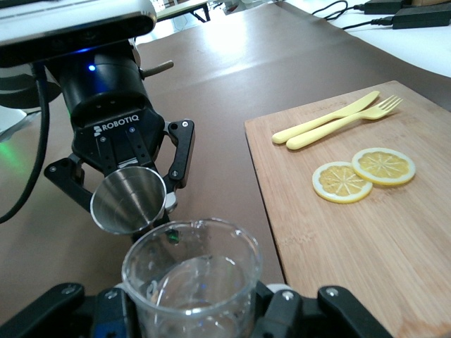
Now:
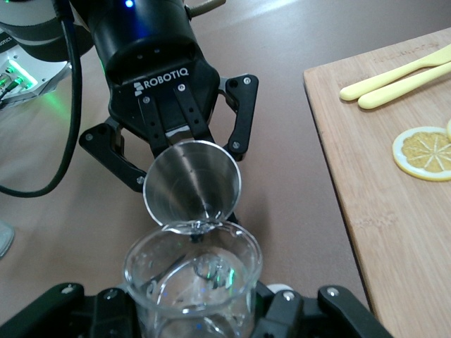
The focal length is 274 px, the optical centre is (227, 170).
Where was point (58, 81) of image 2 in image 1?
[13, 132]
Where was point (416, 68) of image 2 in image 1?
[330, 119]
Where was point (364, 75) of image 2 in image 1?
[292, 124]
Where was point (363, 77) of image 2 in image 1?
[291, 125]
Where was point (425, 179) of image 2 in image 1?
[337, 202]
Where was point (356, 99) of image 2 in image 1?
[285, 142]
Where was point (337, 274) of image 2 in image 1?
hidden
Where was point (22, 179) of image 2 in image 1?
out of view
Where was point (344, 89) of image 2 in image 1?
[275, 134]
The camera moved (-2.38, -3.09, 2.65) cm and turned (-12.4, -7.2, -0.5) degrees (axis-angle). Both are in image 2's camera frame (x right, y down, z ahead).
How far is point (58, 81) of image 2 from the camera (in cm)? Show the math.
Same point in image 1: (13, 132)
Lens distortion: small
With the camera's turn undone = (13, 132) rotated by (12.4, 7.2, 0.5) degrees = (55, 73)
Disparity in y = 73 - 81 = -8 px, too small to triangulate
Depth by eye ~ 77.2 cm
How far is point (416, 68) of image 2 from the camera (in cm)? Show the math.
Same point in image 1: (330, 119)
Lens distortion: small
With the camera's turn undone = (330, 119) rotated by (12.4, 7.2, 0.5) degrees = (381, 50)
Disparity in x = 381 - 416 = -35 px
Pixels from centre = 381 - 227 = 154 px
Depth = (focal length * move right - pixels from centre * move ahead) / disparity = (274 * (-2.38) - 154 * 2.65) / (-35) = (-652.12 - 408.1) / (-35) = -1060.22 / (-35) = 30.3 cm
